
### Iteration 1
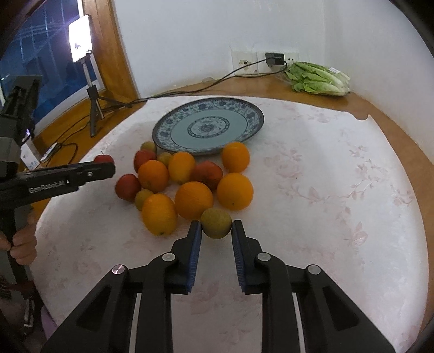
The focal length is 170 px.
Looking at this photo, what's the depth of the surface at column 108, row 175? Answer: 0.160 m

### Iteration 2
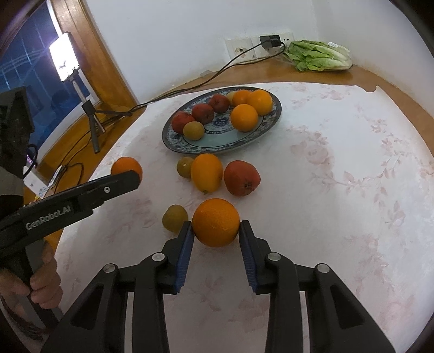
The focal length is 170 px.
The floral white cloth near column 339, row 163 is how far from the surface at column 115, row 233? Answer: 0.262 m
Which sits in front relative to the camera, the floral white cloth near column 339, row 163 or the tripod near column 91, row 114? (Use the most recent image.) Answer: The floral white cloth
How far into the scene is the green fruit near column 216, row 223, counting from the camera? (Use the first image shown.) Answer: 0.117 m
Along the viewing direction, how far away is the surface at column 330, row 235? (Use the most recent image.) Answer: 0.107 m
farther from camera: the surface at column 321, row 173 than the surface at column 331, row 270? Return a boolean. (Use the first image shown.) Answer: True
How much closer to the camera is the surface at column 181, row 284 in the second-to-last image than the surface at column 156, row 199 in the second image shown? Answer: 0.117 m
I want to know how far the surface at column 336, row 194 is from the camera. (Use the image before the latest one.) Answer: 0.151 m
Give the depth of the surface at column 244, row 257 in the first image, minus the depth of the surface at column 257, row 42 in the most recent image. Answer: -0.315 m
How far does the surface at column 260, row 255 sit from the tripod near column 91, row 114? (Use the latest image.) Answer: 0.509 m
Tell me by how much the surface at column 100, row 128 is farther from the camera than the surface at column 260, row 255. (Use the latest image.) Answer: 0.306 m
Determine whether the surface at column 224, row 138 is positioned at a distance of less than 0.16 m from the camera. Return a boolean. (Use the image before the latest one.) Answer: False
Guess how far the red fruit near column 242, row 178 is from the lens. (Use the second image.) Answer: 0.138 m
